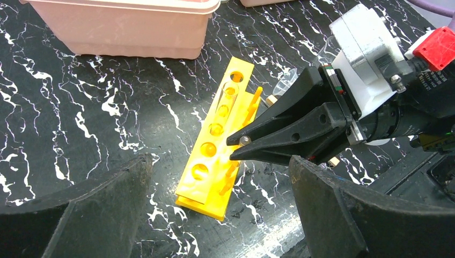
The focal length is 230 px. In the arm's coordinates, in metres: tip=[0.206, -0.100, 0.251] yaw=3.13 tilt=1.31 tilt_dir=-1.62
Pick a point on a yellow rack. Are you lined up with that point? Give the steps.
Yellow rack: pixel (213, 148)
Spot straight below the gripper: (201, 195)
Error right in the image ~ 0.014 m
Error up in the image ~ 0.062 m
Image right, in the arm's axes = (cos(yaw), sin(yaw)) = (cos(3.13), sin(3.13)) = (-1.000, 0.012)
Image up, in the arm's axes = (-sin(yaw), cos(yaw)) = (-0.012, -1.000)
Move = error right * image right + error up * image up = 0.014 * (-1.000, 0.012) + 0.062 * (-0.012, -1.000) = (-0.015, -0.062) m
Target = tip + move = (0.206, -0.100) + (-0.015, -0.062) = (0.191, -0.162) m
Length of the move = sqrt((-0.015)**2 + (-0.062)**2) = 0.064 m
Lined up (within 0.02 m)? 0.064 >= 0.02, so no
